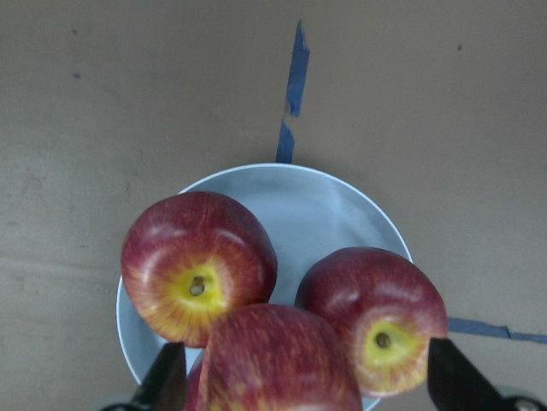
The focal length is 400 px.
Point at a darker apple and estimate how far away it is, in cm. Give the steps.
Location: (198, 256)
Edges: (134, 306), (257, 219)
Apparent size = sqrt((257 - 134)**2 + (306 - 219)**2) = 151 px
Physical size ~ 7.1 cm
Depth = focal length * physical size / apparent size = 400 * 7.1 / 151 = 18.8 cm
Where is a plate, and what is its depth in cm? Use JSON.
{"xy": [314, 214], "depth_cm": 24.5}
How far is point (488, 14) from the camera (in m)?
0.237
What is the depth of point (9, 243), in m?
0.246
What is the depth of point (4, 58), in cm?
22.8
